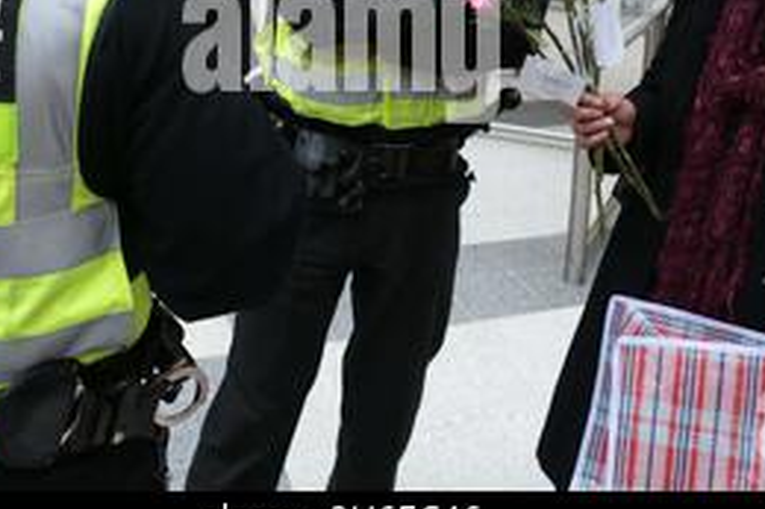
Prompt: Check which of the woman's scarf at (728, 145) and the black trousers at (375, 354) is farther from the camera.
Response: The black trousers.

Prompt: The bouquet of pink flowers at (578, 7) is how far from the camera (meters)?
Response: Maybe 1.95 meters.

